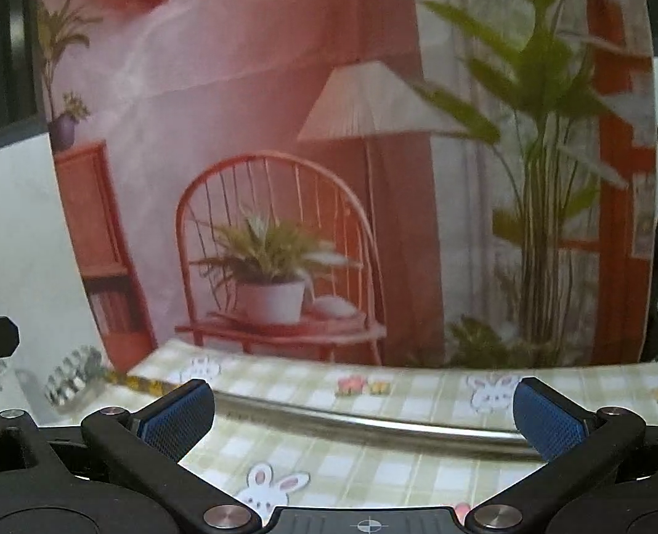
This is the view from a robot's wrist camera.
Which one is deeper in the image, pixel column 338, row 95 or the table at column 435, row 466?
pixel column 338, row 95
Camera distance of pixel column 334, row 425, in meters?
0.526 m
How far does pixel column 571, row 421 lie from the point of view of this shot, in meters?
0.088 m
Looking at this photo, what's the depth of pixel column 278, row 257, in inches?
33.8 in
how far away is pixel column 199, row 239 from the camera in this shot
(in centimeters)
89.2 cm
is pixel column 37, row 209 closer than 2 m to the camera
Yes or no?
yes
